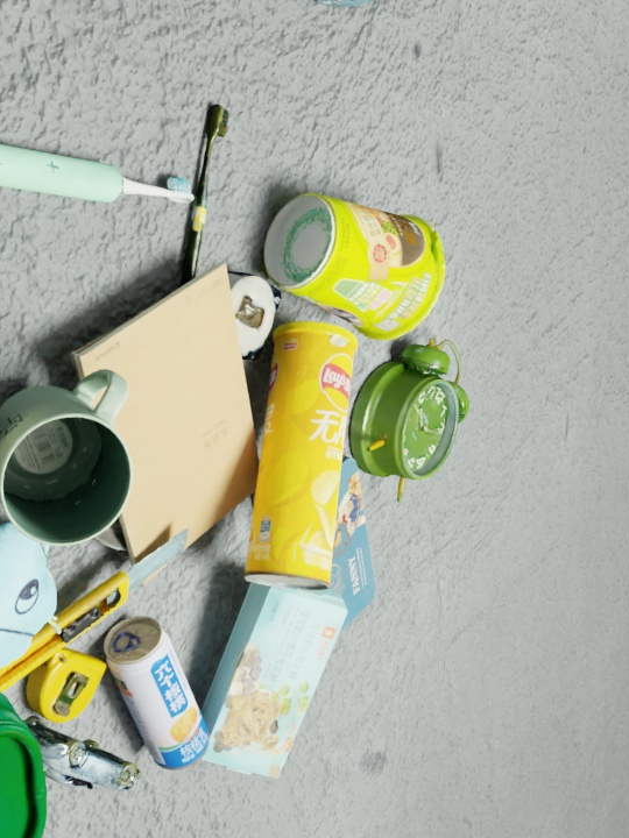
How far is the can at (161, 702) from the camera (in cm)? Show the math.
Edges: (124, 619), (187, 766)
Real size parallel to the image plane ≈ 13.0 cm
Size in pixels = √((187 - 124)² + (766 - 619)²) = 160 px
Focal length ≈ 1070 px
Depth = focal length × real size / size in pixels = 1070 × 13.0 / 160 = 86.9 cm
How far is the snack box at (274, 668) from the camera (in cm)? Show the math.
Edges: (304, 589), (232, 770)
Real size parallel to the image plane ≈ 17.0 cm
Size in pixels = √((304 - 232)² + (770 - 589)²) = 195 px
Depth = focal length × real size / size in pixels = 1070 × 17.0 / 195 = 93.3 cm
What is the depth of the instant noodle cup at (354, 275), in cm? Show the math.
Edges: (276, 213), (435, 302)
Real size parallel to the image plane ≈ 15.1 cm
Size in pixels = √((435 - 276)² + (302 - 213)²) = 182 px
Depth = focal length × real size / size in pixels = 1070 × 15.1 / 182 = 88.8 cm
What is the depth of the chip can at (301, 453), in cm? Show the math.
Edges: (316, 321), (286, 586)
Real size parallel to the image plane ≈ 21.9 cm
Size in pixels = √((316 - 286)² + (586 - 321)²) = 267 px
Depth = focal length × real size / size in pixels = 1070 × 21.9 / 267 = 87.8 cm
